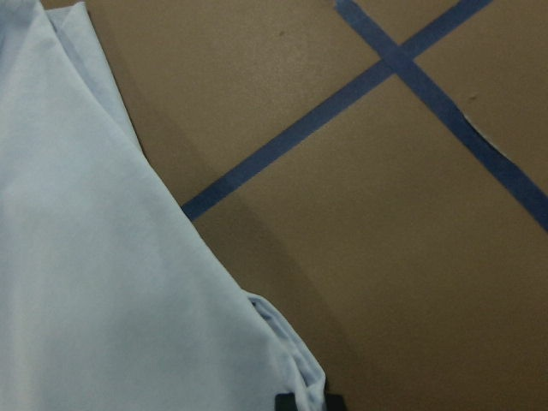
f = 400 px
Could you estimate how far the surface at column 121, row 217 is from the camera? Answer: Approx. 19.5 cm
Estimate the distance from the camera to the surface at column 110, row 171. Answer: Approx. 20.2 cm
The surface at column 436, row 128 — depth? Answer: Approx. 17.7 cm
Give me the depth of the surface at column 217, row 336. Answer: Approx. 17.1 cm
